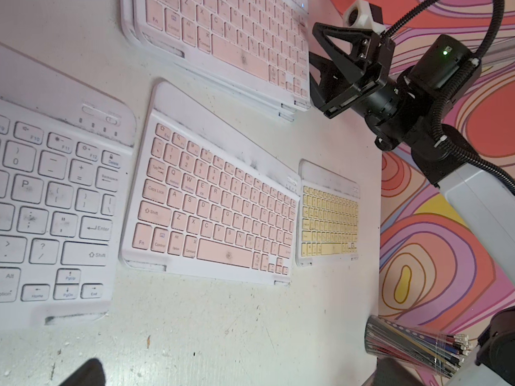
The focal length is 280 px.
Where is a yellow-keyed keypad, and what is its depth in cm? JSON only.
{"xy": [330, 212], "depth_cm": 48.8}
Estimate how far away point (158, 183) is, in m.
0.24
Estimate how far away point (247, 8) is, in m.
0.29
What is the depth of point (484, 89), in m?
0.64
